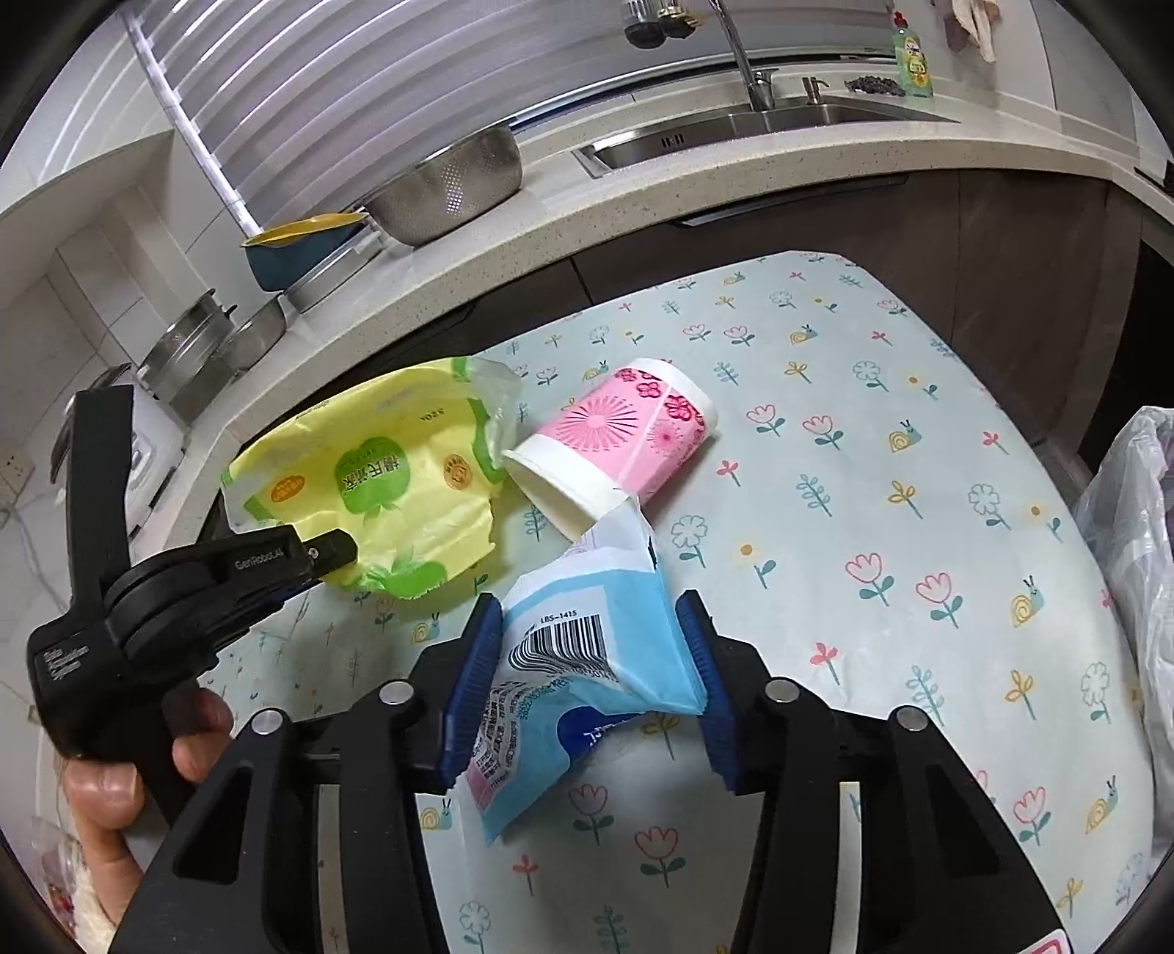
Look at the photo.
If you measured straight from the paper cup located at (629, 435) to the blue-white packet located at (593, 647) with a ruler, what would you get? Around 10.7 cm.
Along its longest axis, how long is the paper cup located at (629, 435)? Around 9.4 cm.
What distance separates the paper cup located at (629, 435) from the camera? Around 19.0 cm.
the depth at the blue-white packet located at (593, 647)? Around 10.3 cm.
